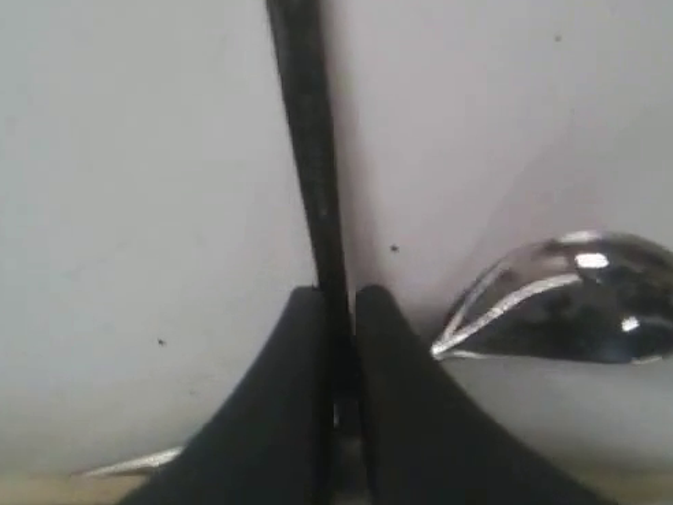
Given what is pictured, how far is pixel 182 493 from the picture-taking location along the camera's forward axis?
0.232ft

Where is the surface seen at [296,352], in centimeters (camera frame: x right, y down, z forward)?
(-0.6, 1.5, 10.6)

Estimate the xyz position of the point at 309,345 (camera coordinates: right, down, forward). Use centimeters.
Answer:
(-0.4, 1.5, 10.8)

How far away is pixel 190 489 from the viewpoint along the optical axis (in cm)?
7.1

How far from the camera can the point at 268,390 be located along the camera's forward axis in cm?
9.4

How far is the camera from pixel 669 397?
0.475ft

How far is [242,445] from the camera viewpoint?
8.1 centimetres

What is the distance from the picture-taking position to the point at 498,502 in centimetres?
6.8

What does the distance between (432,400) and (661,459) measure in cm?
9.0

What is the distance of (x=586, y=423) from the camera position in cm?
14.7

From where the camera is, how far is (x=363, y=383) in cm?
9.9

